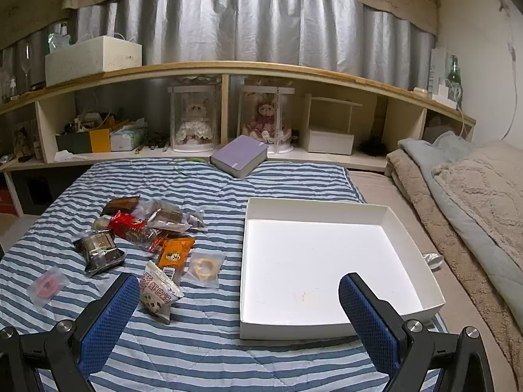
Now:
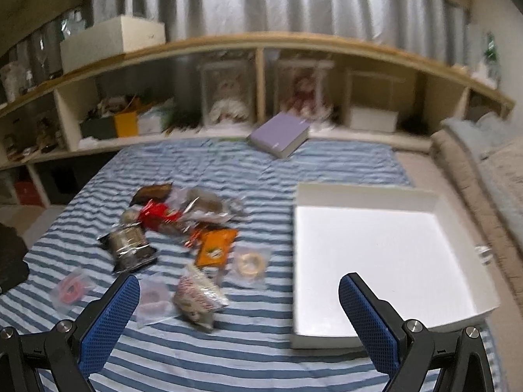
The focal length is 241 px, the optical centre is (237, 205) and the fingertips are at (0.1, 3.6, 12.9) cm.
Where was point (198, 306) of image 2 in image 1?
[158, 297]
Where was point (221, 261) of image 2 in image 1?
[179, 263]
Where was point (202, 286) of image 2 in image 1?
[162, 281]
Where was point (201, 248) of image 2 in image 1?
[162, 253]
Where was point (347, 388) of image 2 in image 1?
[291, 374]
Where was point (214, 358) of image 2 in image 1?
[172, 345]
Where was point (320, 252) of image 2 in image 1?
[267, 258]
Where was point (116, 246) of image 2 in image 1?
[88, 249]
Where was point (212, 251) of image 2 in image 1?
[171, 254]
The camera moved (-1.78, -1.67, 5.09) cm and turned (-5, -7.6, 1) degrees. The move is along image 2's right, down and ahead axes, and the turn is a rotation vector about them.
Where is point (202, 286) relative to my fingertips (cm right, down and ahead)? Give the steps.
In image 1: (162, 281)
Lens distortion: too large to triangulate
Depth ≈ 24.4 cm
Right of the camera ≈ -3.7 cm
Down from the camera ≈ 8.6 cm
From the fingertips = (right, down, depth) - fingertips = (-3.7, 8.6, 24.4) - (0.1, 3.6, 12.9) = (-3.8, 5.0, 11.5) cm
If I closed now, would that point be between the fingertips? no
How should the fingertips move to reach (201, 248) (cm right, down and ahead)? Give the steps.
In image 1: (162, 253)
Lens distortion: too large to triangulate
Depth ≈ 32.7 cm
Right of the camera = (x - centre x) · depth / focal length = (201 - 237) · 32.7 / 241 = -4.9 cm
Down from the camera = (y - centre y) · depth / focal length = (248 - 205) · 32.7 / 241 = 5.8 cm
From the fingertips = (right, down, depth) - fingertips = (-4.9, 5.8, 32.7) - (0.1, 3.6, 12.9) = (-5.0, 2.2, 19.8) cm
If I closed now, would that point be between the fingertips? no
